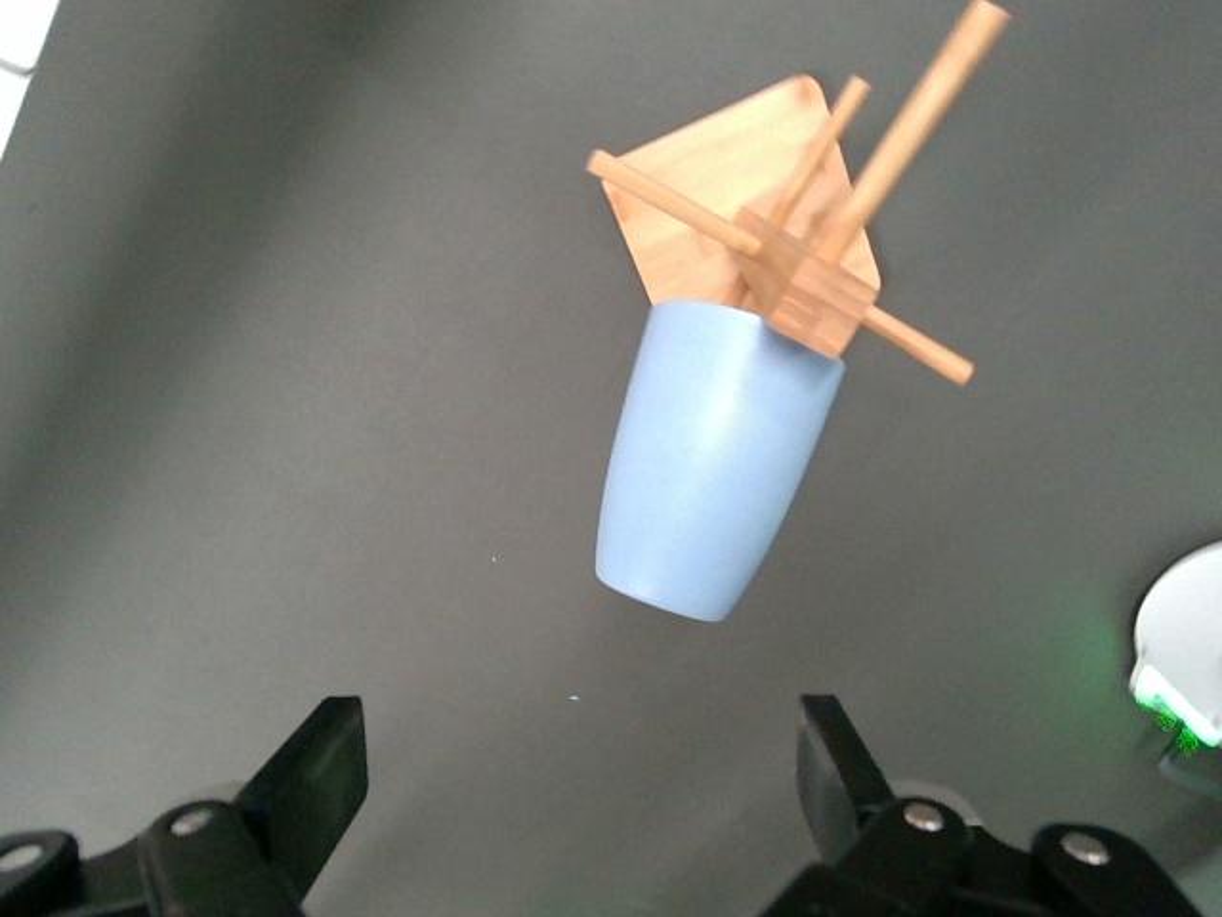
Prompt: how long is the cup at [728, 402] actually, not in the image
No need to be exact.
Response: 11 cm

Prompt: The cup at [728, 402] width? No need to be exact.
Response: 7 cm

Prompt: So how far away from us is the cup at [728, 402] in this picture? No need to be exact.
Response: 25 cm

